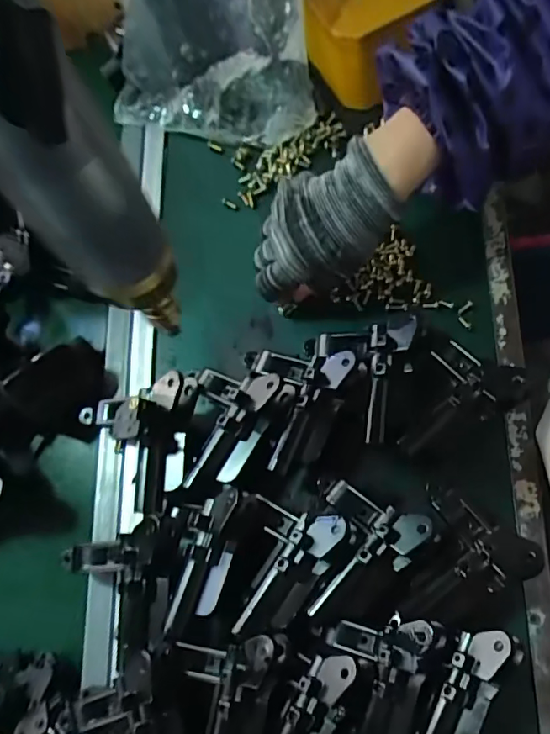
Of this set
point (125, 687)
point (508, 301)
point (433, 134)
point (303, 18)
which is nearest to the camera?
point (125, 687)

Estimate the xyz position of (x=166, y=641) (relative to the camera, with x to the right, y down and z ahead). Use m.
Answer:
(-0.066, 0.177, 0.308)

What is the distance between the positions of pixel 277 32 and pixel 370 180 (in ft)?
0.56

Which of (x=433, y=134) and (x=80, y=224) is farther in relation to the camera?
(x=433, y=134)

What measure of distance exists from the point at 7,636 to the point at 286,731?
0.23m

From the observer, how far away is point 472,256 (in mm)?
404

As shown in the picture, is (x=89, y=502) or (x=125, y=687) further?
(x=89, y=502)

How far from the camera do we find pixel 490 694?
9.57 inches

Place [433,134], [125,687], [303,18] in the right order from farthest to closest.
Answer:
[303,18] > [433,134] > [125,687]

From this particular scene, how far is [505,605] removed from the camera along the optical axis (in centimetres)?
26.6

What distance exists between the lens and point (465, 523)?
0.30m

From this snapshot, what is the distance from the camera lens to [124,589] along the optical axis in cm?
32.2

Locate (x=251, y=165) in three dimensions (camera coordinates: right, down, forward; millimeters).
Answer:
(-9, -161, 488)

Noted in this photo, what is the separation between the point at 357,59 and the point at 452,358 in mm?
257

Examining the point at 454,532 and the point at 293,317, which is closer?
the point at 454,532

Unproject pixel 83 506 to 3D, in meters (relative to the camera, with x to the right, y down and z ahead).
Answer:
(-0.137, 0.113, 0.402)

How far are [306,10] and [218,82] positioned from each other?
0.288 feet

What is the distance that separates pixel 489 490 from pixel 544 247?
437 millimetres

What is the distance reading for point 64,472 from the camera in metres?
0.42

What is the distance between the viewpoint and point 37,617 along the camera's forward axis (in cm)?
37.6

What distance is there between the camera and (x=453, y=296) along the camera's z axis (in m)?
0.40

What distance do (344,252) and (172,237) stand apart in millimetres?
169

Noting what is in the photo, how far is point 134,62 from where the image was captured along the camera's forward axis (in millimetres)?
509
